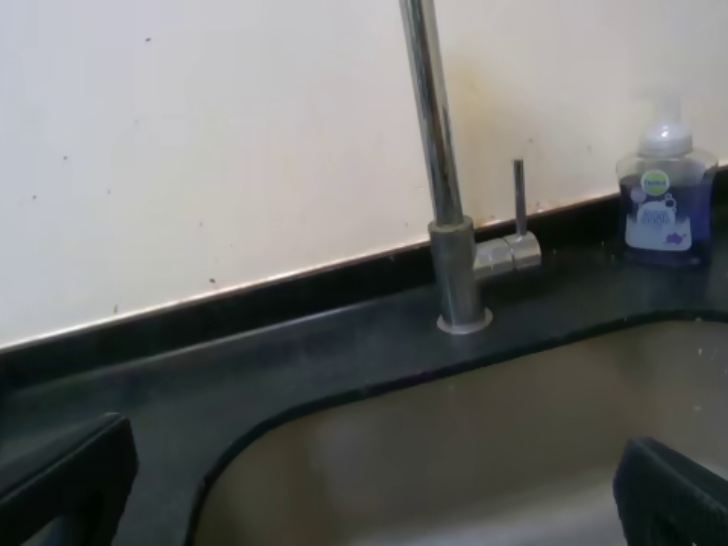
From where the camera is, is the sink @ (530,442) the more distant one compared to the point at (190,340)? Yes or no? no
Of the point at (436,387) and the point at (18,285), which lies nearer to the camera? the point at (436,387)
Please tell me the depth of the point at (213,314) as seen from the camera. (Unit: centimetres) 50.4 centimeters
